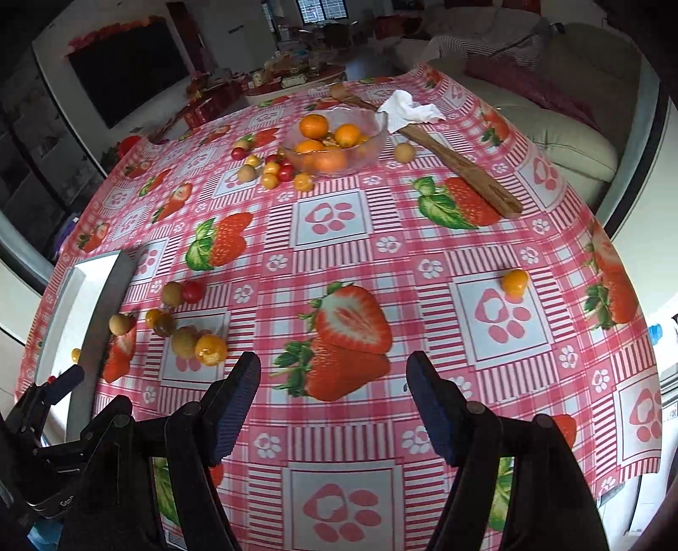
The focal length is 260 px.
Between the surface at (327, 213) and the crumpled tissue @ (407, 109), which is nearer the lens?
The surface at (327, 213).
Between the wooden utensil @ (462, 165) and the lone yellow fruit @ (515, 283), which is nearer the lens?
The lone yellow fruit.
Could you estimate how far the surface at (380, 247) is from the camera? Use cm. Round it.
21 cm.
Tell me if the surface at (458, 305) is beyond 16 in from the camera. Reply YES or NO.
NO.
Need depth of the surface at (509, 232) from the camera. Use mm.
195 mm.
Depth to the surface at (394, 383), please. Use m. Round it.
0.16 m.
